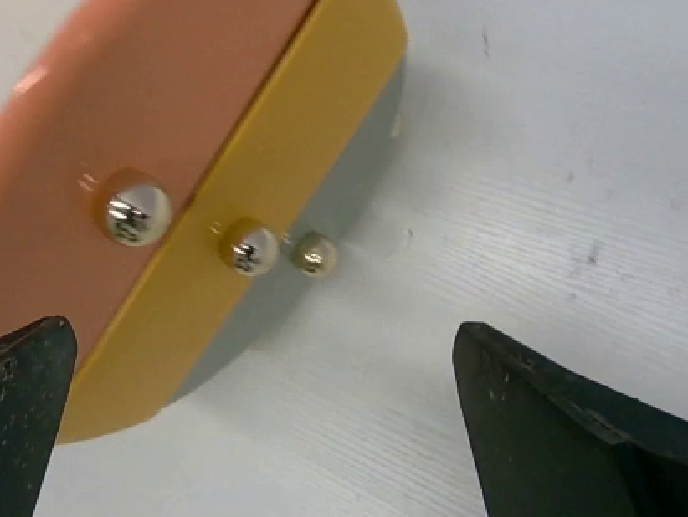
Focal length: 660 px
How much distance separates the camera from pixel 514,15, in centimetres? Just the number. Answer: 36.9
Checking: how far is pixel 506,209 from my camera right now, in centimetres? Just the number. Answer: 36.2
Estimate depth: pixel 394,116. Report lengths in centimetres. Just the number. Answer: 32.1
